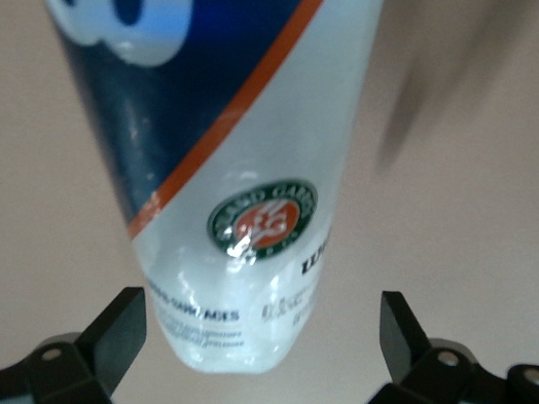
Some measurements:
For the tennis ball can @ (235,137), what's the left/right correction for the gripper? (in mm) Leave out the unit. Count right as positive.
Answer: -1
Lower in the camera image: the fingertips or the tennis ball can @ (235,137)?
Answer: the fingertips
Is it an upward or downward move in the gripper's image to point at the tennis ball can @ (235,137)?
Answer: up
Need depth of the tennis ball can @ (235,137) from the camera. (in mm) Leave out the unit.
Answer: 84
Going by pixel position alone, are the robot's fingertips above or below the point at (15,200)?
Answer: below
